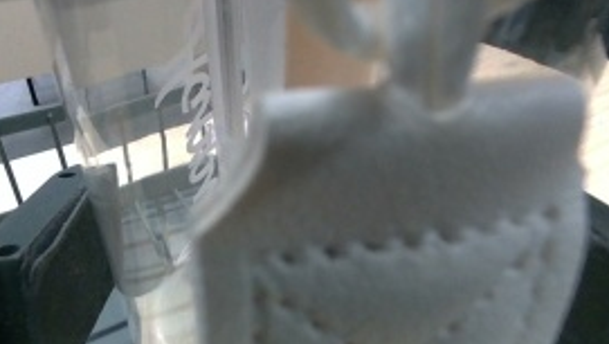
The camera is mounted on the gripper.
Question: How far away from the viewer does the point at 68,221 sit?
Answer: ~7.5 cm

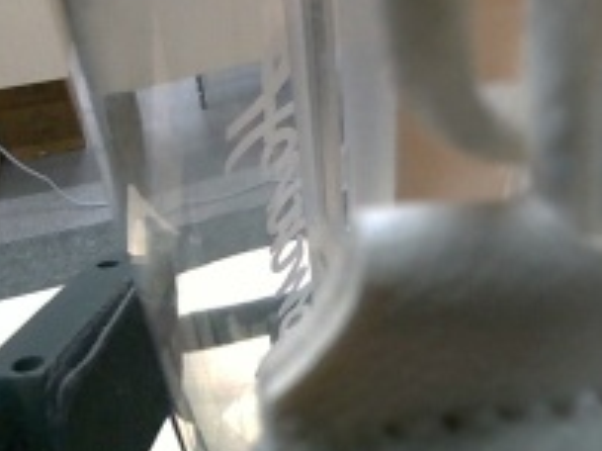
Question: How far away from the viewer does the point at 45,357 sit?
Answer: ~7.1 cm

